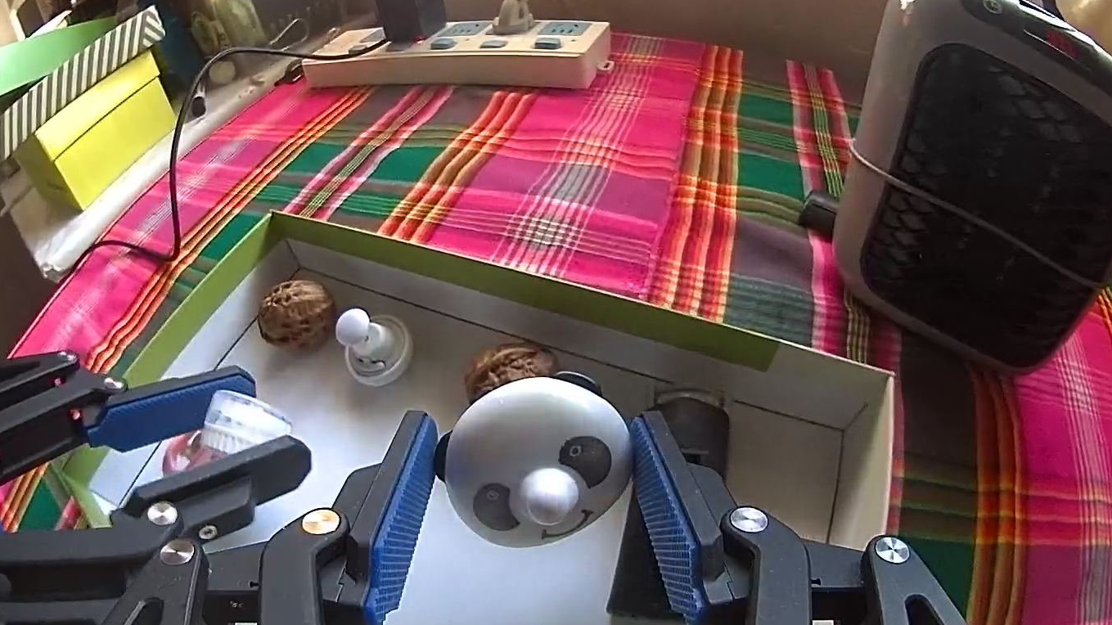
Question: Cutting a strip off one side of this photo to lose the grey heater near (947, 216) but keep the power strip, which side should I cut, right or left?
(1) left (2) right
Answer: (2) right

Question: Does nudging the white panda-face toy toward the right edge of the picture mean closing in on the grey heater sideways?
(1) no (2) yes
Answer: (2) yes

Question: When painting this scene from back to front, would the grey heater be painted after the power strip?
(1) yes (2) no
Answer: (1) yes

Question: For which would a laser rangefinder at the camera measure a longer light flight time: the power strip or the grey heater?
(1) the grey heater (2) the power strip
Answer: (2) the power strip

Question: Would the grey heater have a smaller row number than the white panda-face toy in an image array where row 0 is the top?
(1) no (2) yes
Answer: (2) yes

